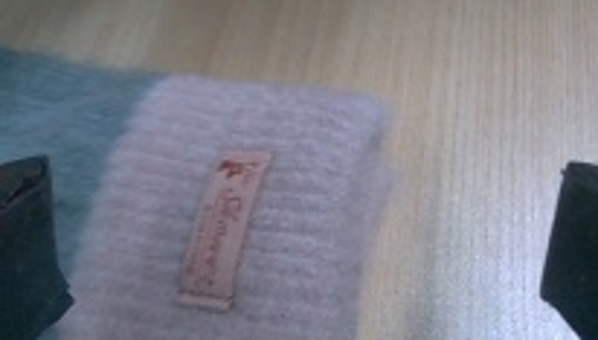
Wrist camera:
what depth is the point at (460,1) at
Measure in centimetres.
18.7 centimetres
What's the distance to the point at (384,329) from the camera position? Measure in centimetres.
13.8 centimetres
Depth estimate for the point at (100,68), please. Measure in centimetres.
18.2 centimetres
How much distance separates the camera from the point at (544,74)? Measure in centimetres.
17.2 centimetres
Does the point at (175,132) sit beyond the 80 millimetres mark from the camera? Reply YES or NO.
YES
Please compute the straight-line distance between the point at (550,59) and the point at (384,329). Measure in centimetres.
8.8 centimetres
